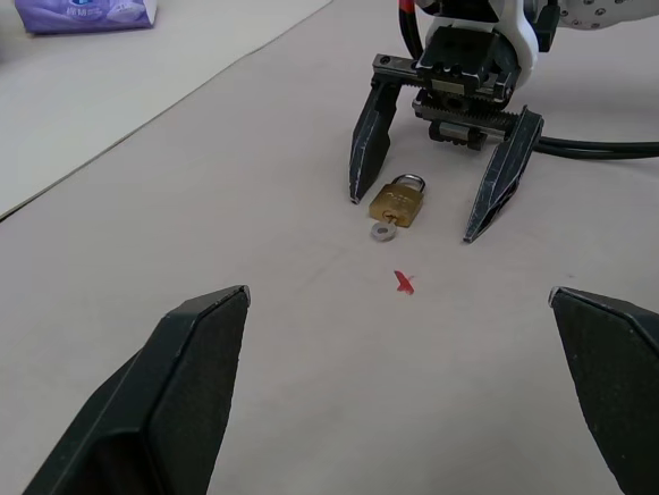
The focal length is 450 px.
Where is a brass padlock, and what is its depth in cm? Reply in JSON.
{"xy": [397, 204], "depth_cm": 24.3}
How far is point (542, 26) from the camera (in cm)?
24.9
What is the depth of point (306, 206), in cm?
25.9
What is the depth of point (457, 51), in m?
0.225
